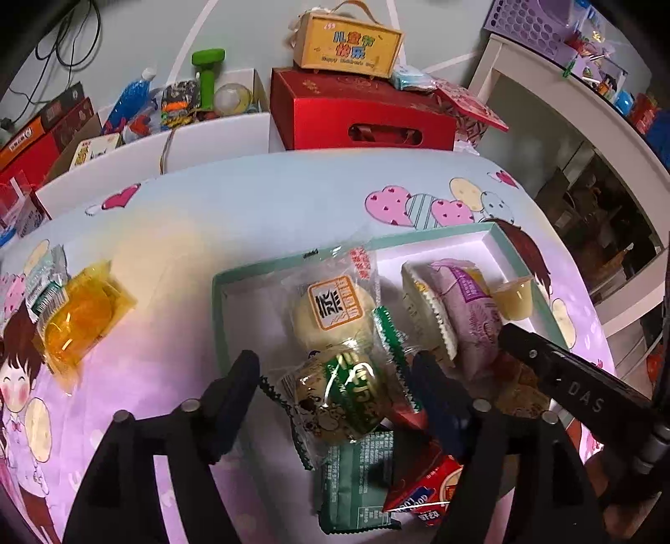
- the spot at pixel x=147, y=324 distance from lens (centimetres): 16.2
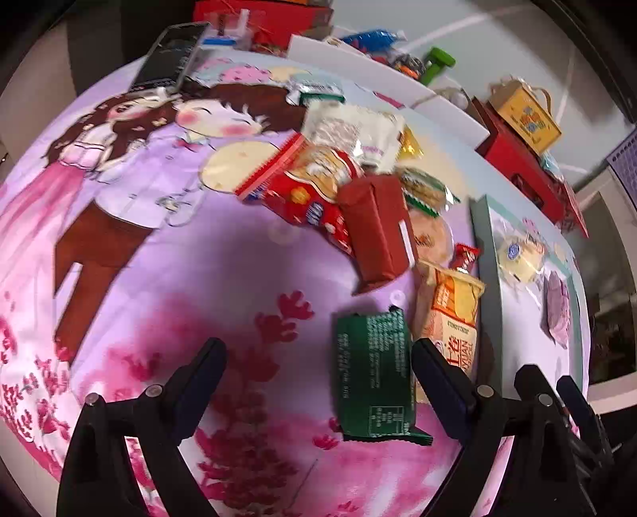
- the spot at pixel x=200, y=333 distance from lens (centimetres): 12.2
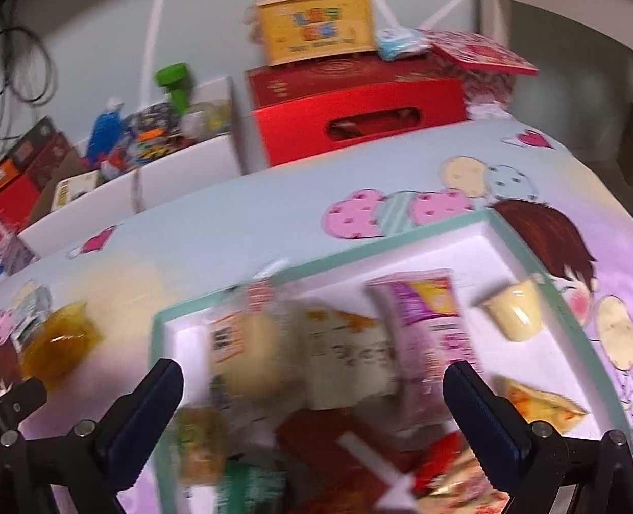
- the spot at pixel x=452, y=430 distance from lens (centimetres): 15.6
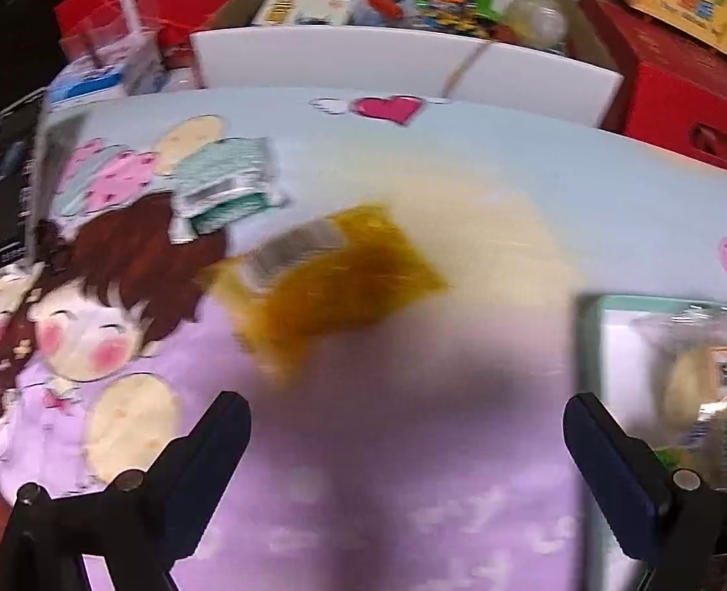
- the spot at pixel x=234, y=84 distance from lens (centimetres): 34.3
